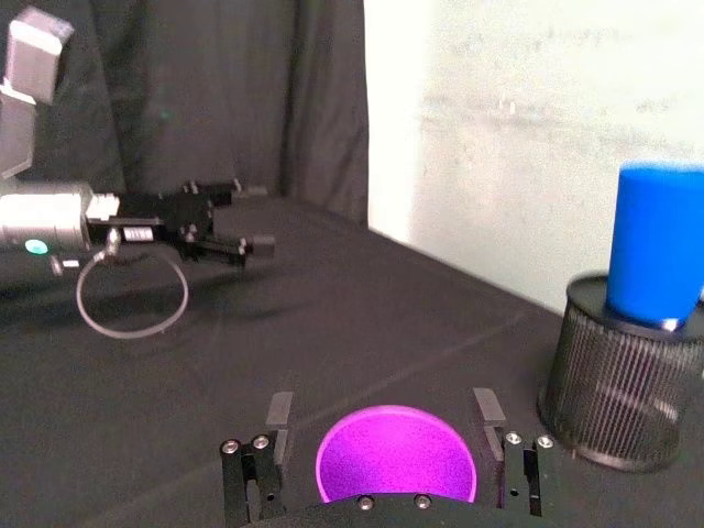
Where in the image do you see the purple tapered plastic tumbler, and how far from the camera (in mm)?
(396, 454), 170 mm

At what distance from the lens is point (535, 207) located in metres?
0.761

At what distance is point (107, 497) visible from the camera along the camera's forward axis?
0.807 feet

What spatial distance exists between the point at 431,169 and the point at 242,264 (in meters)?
0.693

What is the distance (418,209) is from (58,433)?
86.7 centimetres

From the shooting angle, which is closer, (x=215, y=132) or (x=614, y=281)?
(x=614, y=281)

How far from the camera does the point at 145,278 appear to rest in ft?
1.707

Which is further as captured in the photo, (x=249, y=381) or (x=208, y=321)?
(x=208, y=321)

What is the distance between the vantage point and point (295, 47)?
2.742ft

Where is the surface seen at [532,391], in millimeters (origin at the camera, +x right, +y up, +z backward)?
(142, -99, -338)

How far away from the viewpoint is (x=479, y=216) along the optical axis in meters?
0.877

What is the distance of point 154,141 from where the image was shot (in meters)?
0.752

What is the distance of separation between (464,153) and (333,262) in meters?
0.448

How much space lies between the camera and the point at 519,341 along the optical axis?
15.86 inches

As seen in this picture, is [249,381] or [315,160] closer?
[249,381]

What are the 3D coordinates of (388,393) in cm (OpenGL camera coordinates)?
(2.9, -9.9, -33.5)

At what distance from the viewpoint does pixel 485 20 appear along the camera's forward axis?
0.767 metres

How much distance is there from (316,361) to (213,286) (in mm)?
195
